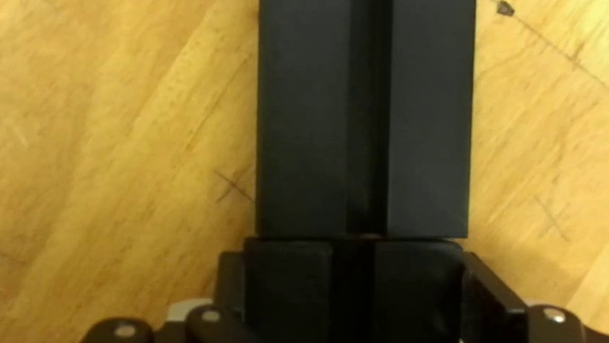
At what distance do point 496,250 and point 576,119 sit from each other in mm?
51

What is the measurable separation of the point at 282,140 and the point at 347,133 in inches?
0.71

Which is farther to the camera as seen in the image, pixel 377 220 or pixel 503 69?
pixel 503 69

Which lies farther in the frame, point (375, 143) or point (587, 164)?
point (587, 164)

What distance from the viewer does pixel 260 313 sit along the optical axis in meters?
0.142

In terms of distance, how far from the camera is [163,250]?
16.0 cm

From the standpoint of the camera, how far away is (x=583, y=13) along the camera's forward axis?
18.9 centimetres

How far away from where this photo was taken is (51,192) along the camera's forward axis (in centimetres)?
15.4

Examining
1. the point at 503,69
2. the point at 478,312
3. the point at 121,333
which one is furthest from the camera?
the point at 503,69

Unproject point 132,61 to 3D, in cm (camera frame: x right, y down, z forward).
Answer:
(-5.2, -3.3, 15.9)

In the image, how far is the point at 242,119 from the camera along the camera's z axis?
166mm

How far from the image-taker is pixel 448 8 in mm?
153

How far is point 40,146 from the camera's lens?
15.3 centimetres

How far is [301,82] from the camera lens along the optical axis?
0.147 m

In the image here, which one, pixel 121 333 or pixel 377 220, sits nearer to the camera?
pixel 121 333

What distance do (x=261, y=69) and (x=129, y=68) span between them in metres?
0.043

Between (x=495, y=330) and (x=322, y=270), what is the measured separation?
0.045 m

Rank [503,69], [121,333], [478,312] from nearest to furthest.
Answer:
[121,333] < [478,312] < [503,69]

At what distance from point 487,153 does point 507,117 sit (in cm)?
1.4

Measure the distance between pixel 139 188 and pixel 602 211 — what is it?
15.4cm

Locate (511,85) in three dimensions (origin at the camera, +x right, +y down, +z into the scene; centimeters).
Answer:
(6.7, -2.8, 18.3)

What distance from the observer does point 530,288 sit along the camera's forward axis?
18.4 centimetres

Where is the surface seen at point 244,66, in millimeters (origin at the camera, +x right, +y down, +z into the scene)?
(-19, -33, 166)
